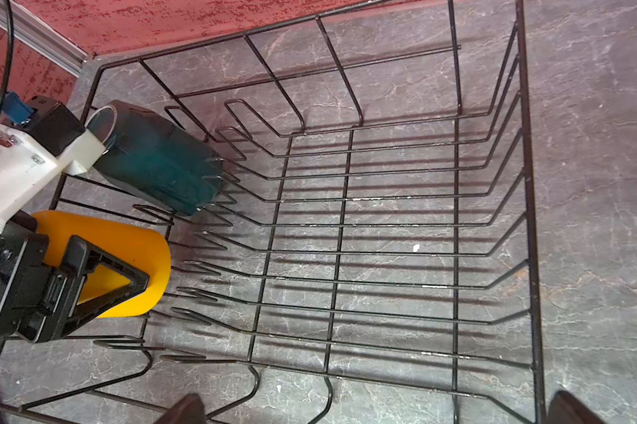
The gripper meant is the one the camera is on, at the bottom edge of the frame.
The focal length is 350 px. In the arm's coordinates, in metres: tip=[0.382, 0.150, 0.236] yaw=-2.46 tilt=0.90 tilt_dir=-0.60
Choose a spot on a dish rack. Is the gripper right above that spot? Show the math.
Dish rack: pixel (343, 320)
Going straight down, the gripper lands at: (463, 387)
Error right in the image ≈ -0.107 m
Error up in the image ≈ 0.054 m
Image right, in the arm's axes = (cos(yaw), sin(yaw)) = (cos(-2.46), sin(-2.46)) = (-0.777, -0.630)
Image up, in the arm's axes = (-sin(yaw), cos(yaw)) = (0.630, -0.777)
Move = error right × image right + error up × image up = -0.107 × (-0.777, -0.630) + 0.054 × (0.630, -0.777) = (0.117, 0.025) m
New position = tip + move = (0.382, 0.150) + (0.117, 0.025) = (0.499, 0.175) m
Distance to move = √(0.117² + 0.025²) = 0.120 m
Lined up (within 0.02 m)? 0.120 ≥ 0.02, so no
